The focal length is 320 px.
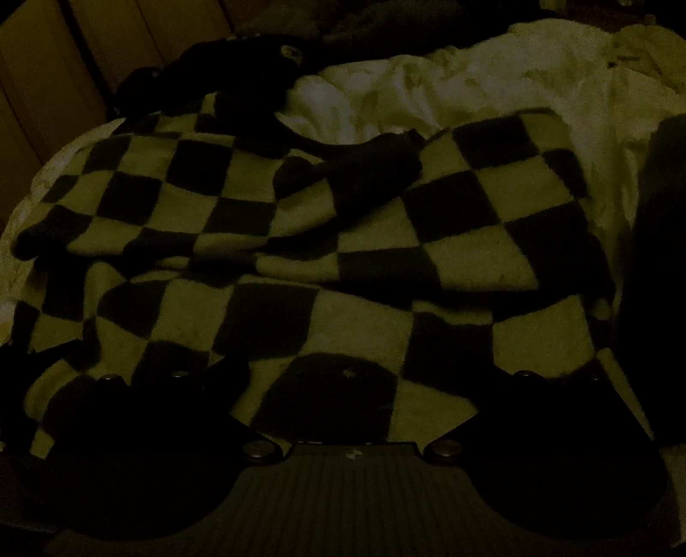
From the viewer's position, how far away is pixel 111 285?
0.180 metres

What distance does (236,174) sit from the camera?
0.258m

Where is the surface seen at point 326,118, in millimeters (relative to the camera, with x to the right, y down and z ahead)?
(-31, -191, 338)

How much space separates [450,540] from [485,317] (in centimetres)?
14.3

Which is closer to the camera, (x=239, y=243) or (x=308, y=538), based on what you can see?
(x=308, y=538)

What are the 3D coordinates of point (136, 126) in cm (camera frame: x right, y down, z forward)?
(-22.3, -15.9, 24.4)

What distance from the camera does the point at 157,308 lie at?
174 millimetres

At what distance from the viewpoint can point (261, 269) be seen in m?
0.197

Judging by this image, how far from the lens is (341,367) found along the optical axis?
0.488ft

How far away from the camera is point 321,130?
0.331 m

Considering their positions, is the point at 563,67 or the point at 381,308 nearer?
the point at 381,308

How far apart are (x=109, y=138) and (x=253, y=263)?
8.95 inches

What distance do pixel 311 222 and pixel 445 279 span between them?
111 millimetres

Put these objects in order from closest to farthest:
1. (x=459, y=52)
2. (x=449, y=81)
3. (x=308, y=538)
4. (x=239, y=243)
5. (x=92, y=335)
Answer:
(x=308, y=538) < (x=92, y=335) < (x=239, y=243) < (x=449, y=81) < (x=459, y=52)

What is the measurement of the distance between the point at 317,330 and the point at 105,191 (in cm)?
23.0

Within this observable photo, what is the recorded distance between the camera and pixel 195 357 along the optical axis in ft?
0.513

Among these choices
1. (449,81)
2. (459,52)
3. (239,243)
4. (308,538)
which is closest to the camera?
(308,538)

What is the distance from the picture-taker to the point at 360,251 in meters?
0.202

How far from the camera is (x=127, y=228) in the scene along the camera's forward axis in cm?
20.7

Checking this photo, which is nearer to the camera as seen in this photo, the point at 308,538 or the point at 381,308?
the point at 308,538

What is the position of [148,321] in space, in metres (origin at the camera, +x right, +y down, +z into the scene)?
(-0.127, 0.025, 0.168)

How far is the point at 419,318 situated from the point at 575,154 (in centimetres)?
18.8

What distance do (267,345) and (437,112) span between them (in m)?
0.299
